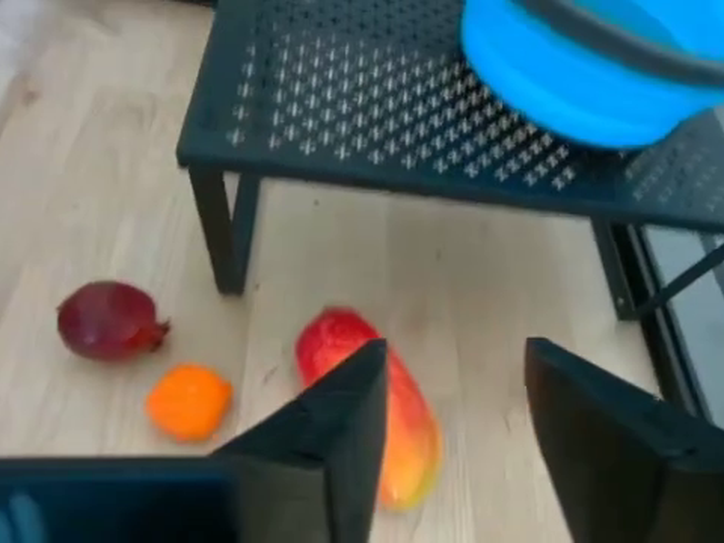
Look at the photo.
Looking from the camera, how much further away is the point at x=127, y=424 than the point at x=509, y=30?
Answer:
It's 0.066 m deeper.
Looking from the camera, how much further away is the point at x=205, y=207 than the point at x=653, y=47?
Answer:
It's 0.073 m deeper.
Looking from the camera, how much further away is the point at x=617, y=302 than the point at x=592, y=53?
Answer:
It's 0.186 m deeper.
